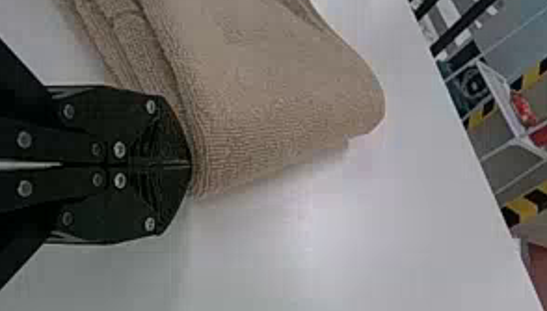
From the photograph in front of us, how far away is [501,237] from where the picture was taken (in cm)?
38.3

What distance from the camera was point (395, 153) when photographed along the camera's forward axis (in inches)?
14.62

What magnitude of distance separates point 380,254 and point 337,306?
62 millimetres

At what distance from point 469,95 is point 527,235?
2.992 ft

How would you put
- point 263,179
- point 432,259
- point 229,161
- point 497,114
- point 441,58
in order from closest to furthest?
point 229,161 → point 263,179 → point 432,259 → point 497,114 → point 441,58

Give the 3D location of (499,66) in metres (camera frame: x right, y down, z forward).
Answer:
(1.357, -0.540, 2.278)

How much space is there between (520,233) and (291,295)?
2386 millimetres

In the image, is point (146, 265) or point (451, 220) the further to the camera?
point (451, 220)

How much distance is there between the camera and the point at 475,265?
0.334m

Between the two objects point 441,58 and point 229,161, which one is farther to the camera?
point 441,58

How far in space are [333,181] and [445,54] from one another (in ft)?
10.648

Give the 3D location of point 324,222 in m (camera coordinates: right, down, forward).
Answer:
(0.036, 0.046, 0.275)

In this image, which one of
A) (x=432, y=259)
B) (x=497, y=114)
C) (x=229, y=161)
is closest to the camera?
(x=229, y=161)

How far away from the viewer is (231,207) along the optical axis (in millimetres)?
243

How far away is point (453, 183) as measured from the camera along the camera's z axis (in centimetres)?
39.5

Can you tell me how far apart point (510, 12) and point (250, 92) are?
2.687 m

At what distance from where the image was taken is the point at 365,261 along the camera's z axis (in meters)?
0.273

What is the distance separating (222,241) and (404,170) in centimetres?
20.5

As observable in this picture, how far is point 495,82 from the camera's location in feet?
6.404

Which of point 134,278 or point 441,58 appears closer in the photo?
point 134,278

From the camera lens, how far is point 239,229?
0.236 meters

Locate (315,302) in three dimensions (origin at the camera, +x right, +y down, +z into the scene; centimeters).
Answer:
(2.5, 8.6, 23.4)

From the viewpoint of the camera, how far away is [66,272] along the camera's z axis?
0.181 meters
